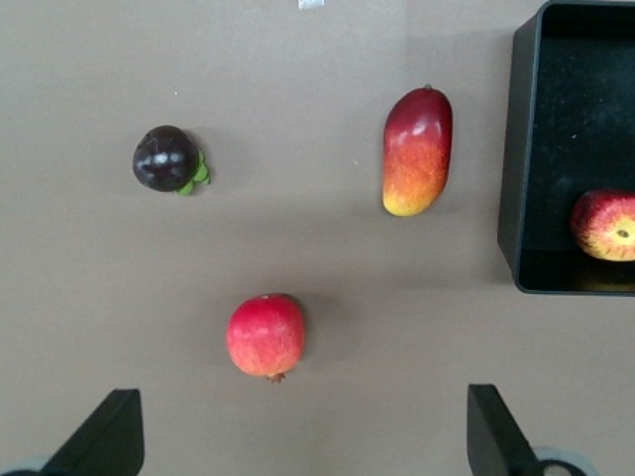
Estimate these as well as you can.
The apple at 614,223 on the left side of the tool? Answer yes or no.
no
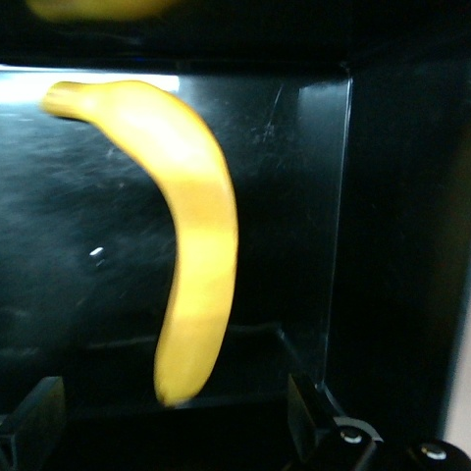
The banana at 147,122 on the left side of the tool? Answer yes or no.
yes
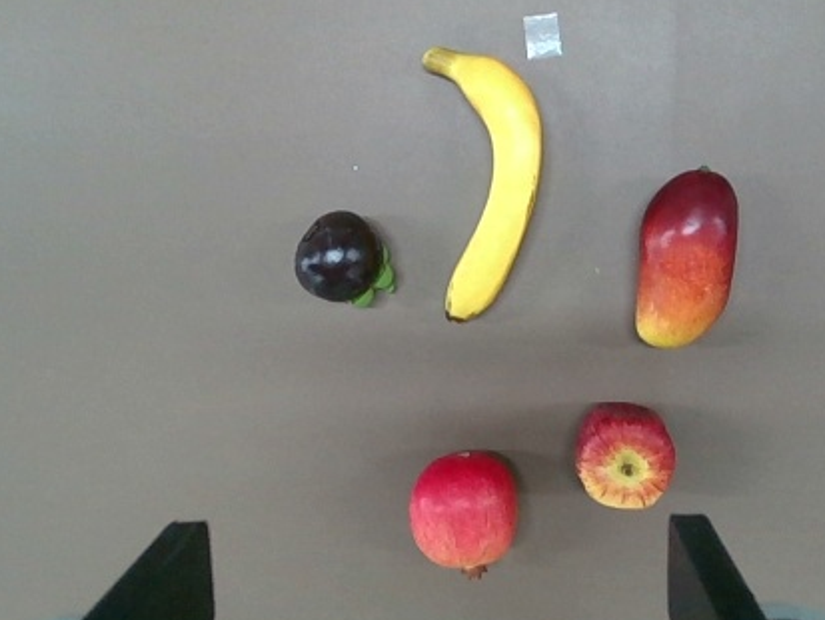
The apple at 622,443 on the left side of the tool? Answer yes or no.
no
